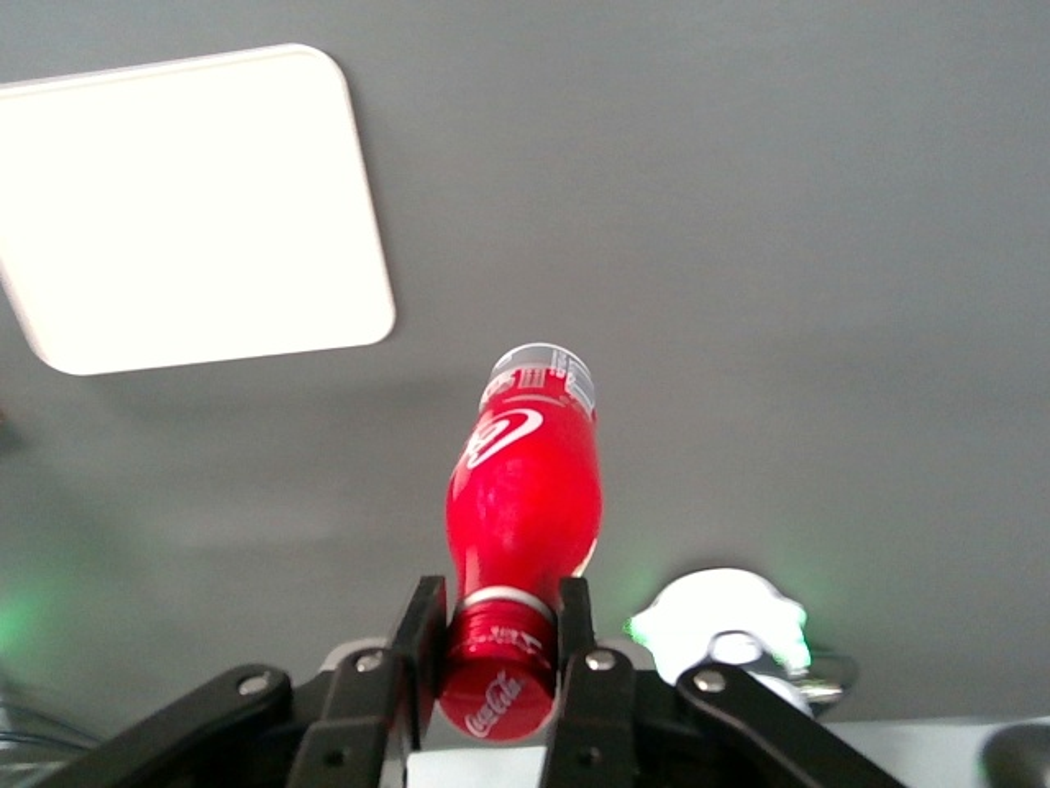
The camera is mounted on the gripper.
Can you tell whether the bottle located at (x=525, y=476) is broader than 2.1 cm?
yep

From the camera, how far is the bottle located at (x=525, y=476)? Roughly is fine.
6 in

